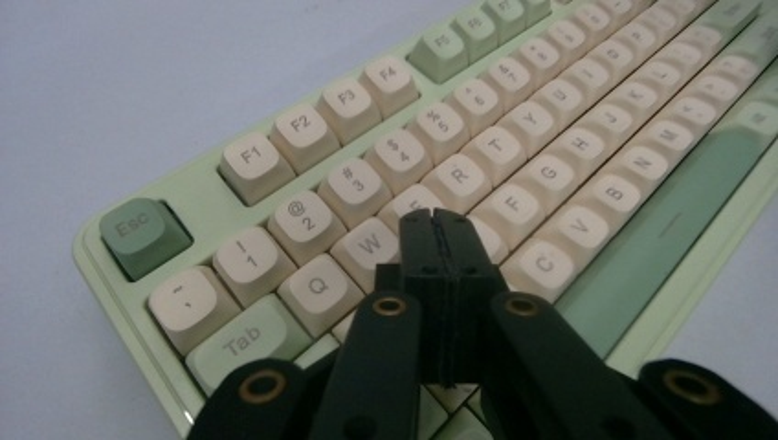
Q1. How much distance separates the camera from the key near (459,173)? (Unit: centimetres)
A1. 12.9

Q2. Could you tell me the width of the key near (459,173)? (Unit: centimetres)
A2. 1.7

